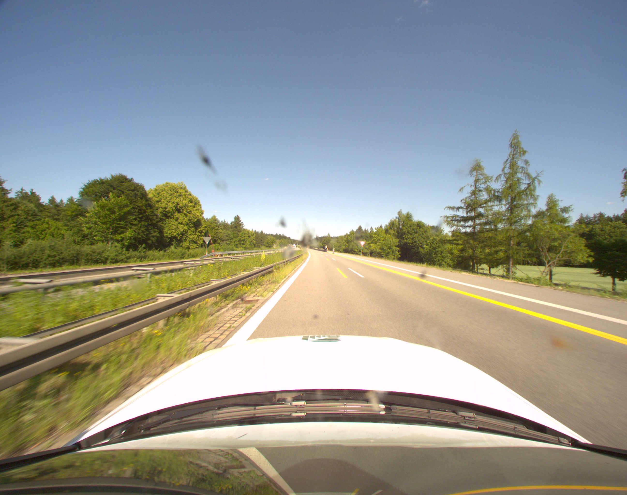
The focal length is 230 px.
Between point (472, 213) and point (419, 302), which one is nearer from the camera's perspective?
point (419, 302)

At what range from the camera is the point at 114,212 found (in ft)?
73.4

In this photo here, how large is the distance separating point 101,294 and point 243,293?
3.80 m

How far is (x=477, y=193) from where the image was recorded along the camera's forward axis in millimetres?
19957

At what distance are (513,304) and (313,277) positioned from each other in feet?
26.5

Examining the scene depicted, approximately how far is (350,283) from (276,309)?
4.76 metres

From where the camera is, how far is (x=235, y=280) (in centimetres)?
687

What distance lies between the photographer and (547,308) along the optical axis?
18.4ft

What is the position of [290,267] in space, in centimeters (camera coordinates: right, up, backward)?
(-182, -140, -1537)

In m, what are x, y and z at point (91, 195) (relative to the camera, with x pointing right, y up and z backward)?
(-46.16, 10.10, -47.73)

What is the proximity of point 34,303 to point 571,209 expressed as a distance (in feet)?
149

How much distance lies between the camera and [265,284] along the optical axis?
9119mm

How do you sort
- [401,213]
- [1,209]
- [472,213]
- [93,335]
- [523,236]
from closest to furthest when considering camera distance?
[93,335] < [523,236] < [472,213] < [1,209] < [401,213]

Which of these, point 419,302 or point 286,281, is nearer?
point 419,302

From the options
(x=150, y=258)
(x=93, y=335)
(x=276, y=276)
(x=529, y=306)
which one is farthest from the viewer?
(x=150, y=258)

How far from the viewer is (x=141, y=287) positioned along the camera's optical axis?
4.36 meters

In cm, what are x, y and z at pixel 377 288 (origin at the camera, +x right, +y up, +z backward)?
(219, -152, -859)

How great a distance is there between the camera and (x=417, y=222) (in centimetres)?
6902

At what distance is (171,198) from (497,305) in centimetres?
7615

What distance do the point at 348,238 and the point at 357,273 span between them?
189 ft

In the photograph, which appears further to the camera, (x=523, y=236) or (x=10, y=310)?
(x=523, y=236)

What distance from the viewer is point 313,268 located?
17.5 metres

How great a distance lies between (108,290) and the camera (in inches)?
149
